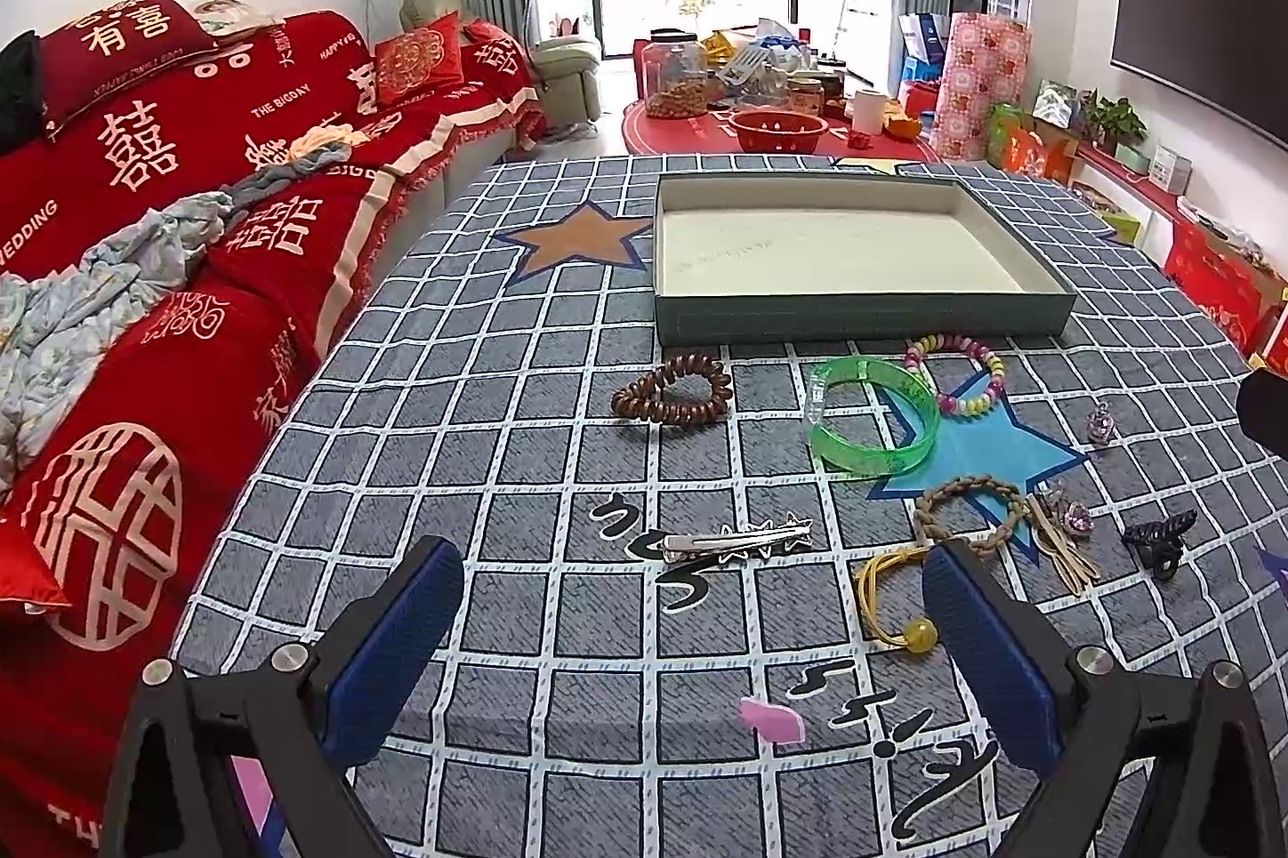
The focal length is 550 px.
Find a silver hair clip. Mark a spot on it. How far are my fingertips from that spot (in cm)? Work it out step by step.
Where the fingertips would meet: at (689, 526), depth: about 13.1 cm
Silver hair clip: at (765, 539), depth: about 22.2 cm
Ahead = object depth - fingertip depth = 22.2 - 13.1 = 9.1 cm
Right of the fingertips: about 3.2 cm
Down from the fingertips: about 3.0 cm
Distance = sqrt(ahead^2 + right^2 + down^2) = sqrt(9.1^2 + 3.2^2 + 3.0^2) = 10.1 cm
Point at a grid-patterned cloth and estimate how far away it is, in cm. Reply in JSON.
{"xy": [567, 768], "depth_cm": 15.1}
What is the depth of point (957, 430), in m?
0.269
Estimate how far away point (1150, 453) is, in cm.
24.3
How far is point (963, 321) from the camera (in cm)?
31.9
